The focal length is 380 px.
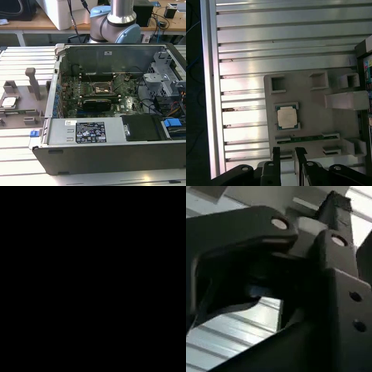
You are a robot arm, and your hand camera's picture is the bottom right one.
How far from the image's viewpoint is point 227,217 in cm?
10.6

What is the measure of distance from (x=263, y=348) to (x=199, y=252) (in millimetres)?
28

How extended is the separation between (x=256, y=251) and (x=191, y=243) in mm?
20

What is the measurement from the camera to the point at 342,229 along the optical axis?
0.132m

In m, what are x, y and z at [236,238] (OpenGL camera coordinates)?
(-0.011, 0.011, -0.100)

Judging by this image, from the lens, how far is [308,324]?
0.090m

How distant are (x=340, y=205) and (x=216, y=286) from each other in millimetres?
70

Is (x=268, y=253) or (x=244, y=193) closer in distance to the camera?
(x=268, y=253)

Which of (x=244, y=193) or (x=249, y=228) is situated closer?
(x=249, y=228)

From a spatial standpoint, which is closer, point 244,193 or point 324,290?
point 324,290

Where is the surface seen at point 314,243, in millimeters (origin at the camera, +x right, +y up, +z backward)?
(11, 11, -118)

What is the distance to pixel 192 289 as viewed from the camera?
0.263 feet

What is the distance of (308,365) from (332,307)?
0.048 ft

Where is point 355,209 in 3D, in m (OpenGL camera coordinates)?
(0.078, 0.071, -0.370)

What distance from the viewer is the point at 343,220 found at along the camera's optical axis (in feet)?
0.459

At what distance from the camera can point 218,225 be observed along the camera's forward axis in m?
0.101

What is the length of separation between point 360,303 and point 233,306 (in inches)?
1.51

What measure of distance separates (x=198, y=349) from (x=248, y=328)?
86 millimetres

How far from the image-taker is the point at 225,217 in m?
0.106

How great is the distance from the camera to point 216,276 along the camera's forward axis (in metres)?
0.100

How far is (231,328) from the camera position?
0.503m
